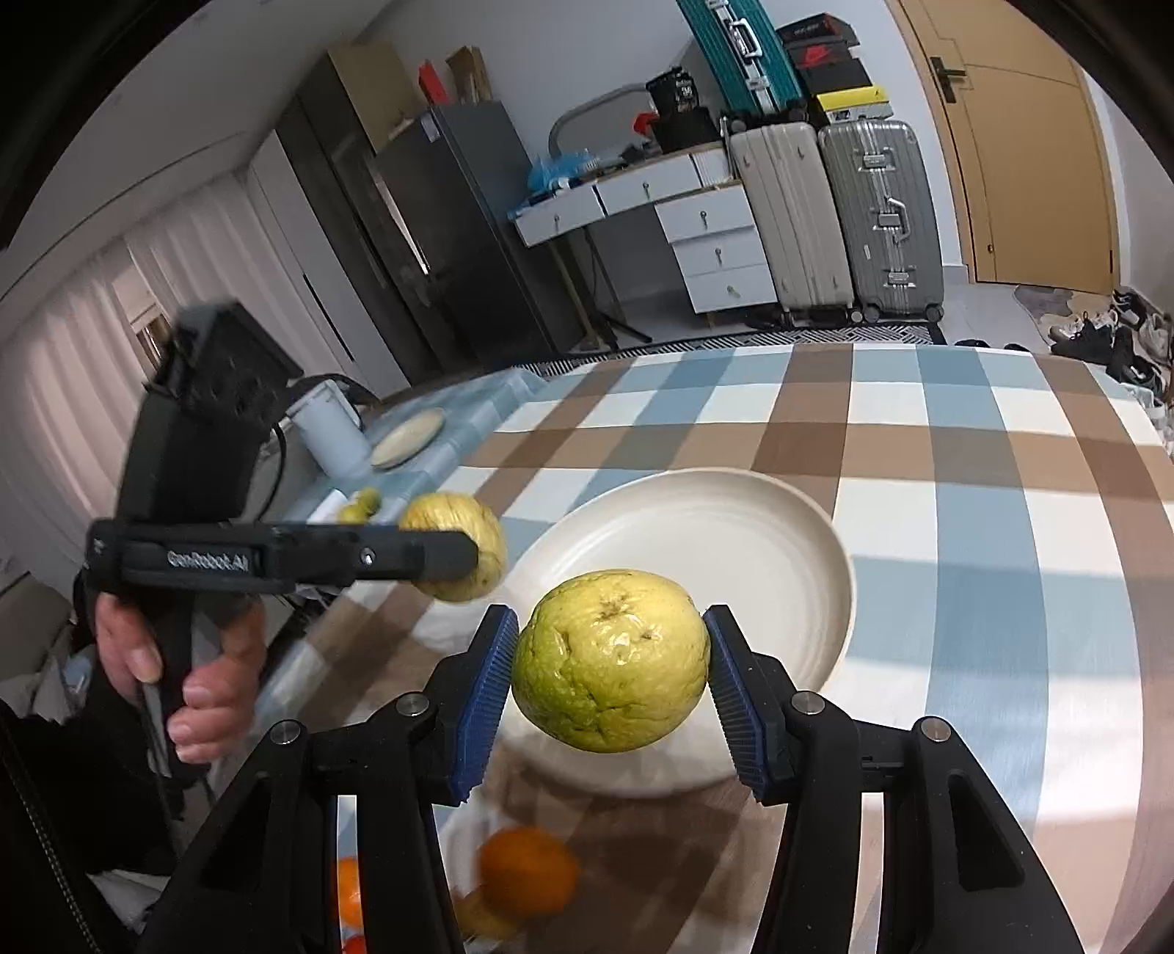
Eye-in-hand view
From what you can see, is the green guava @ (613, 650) narrow enough to fit between fingers opened to 10 cm? (Y/N)
Y.
To get to the green guava, does the white plate @ (413, 435) need to travel up or down in the frame?
Down.
Seen from the camera, does the green guava appear closer or farther than the white plate @ (413, 435)?
Closer.
The green guava doesn't move. Which way, right or left, does the white plate @ (413, 435) need to travel in the image to reach it?
Right.
